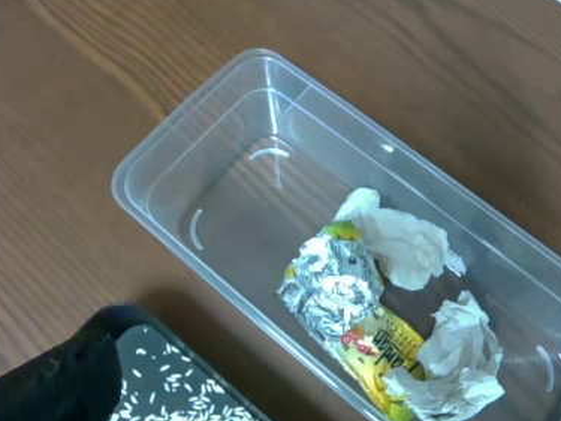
How far sideways must you move the gripper to be aligned with the crinkled foil wrapper at (331, 289) in cm? Number only. Positive means right.

-0.7

How far should I advance the hand so its fingertips are level with the crinkled foil wrapper at (331, 289) in cm? Number only.

18.1

